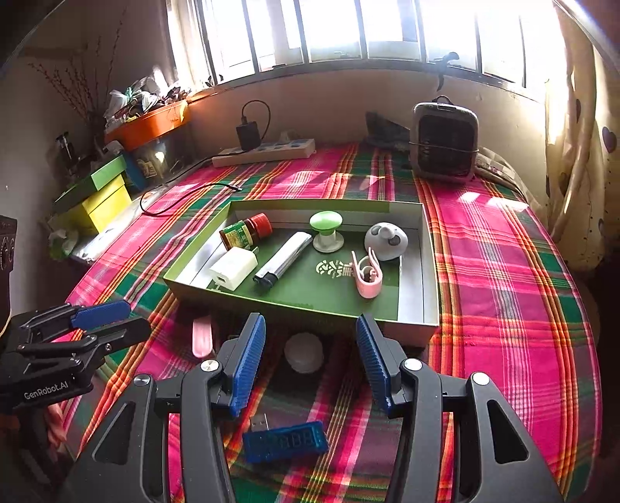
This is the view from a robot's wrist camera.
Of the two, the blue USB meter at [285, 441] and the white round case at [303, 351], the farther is the white round case.
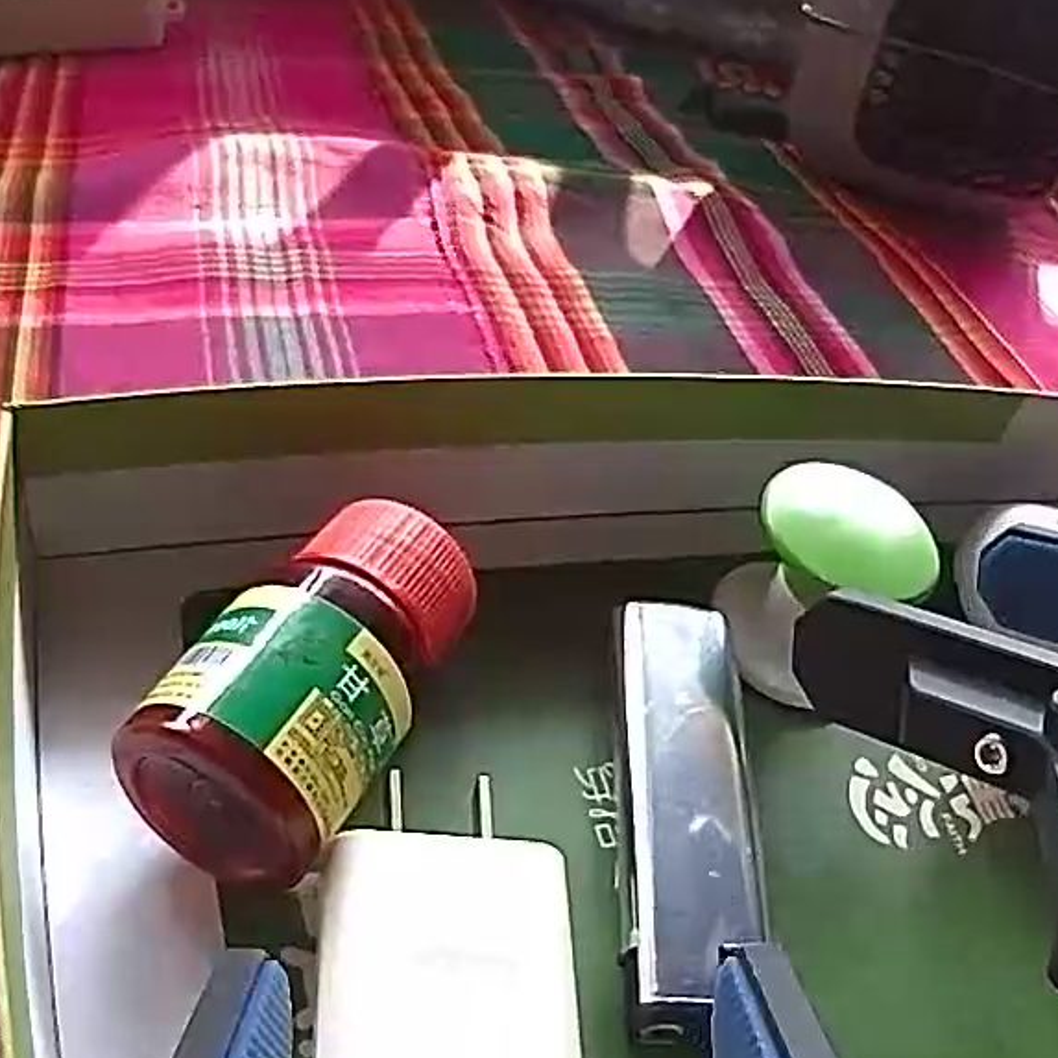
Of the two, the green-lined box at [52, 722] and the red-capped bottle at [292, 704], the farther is the green-lined box.
